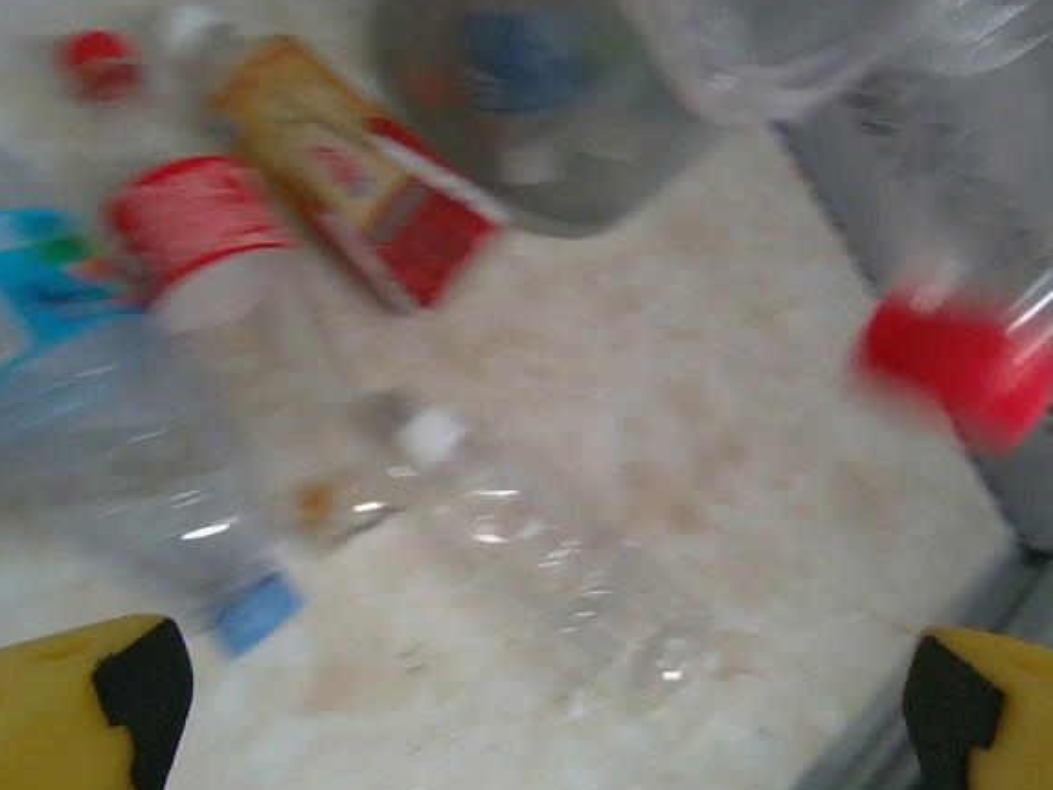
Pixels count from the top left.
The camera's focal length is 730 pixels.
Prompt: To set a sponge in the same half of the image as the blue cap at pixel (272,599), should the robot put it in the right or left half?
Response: left

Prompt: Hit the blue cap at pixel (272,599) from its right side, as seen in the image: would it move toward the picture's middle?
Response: no

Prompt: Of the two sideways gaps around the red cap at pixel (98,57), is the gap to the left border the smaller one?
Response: yes

